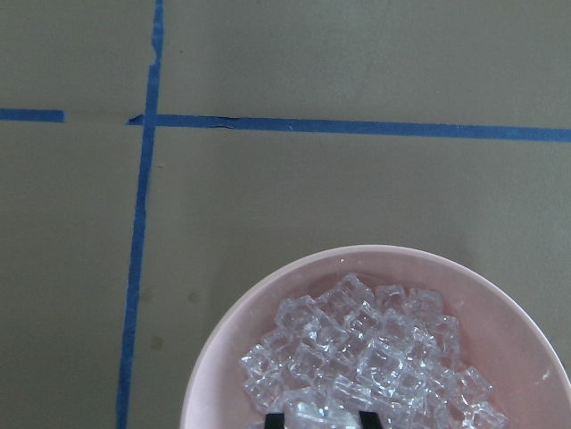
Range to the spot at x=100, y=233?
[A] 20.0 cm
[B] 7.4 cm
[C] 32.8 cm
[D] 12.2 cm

C

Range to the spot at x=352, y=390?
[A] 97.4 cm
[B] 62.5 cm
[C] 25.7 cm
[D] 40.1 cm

C

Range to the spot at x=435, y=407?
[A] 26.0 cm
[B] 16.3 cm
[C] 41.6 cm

A

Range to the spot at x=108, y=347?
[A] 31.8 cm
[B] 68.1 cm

A

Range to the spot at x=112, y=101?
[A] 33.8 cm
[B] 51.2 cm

A

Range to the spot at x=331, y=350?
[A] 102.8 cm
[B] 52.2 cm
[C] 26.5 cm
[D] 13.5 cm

C

